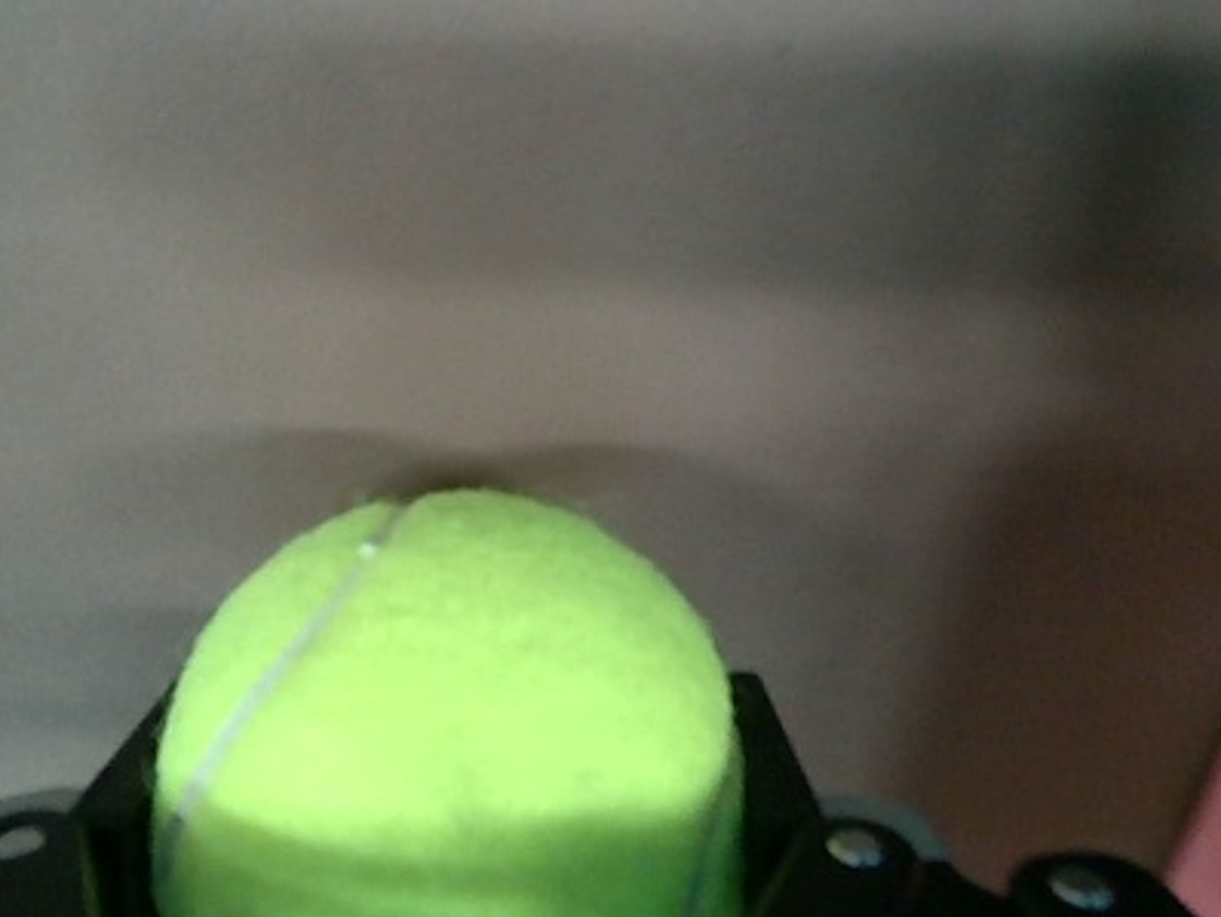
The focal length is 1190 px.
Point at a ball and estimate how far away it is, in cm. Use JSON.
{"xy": [455, 771], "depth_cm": 10.8}
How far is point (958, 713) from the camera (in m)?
0.177
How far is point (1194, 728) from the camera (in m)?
0.181
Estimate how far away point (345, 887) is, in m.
0.105
